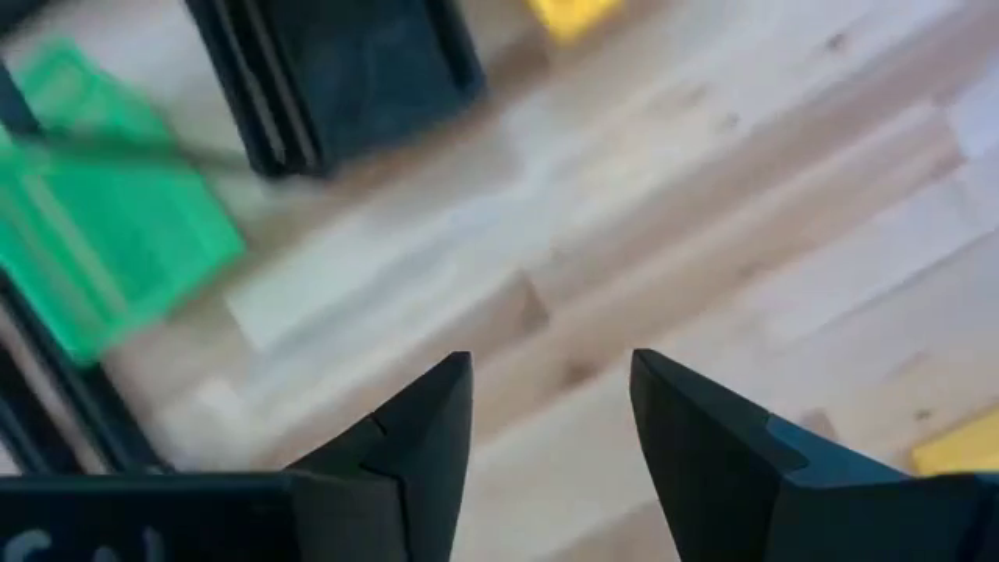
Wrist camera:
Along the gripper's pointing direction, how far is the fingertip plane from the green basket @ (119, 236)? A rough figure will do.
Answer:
24 centimeters.
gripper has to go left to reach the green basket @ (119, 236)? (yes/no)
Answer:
yes
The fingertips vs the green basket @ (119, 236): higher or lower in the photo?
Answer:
Lower.
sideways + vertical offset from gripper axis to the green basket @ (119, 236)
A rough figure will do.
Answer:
Left: 28 centimeters; down: 3 centimeters.
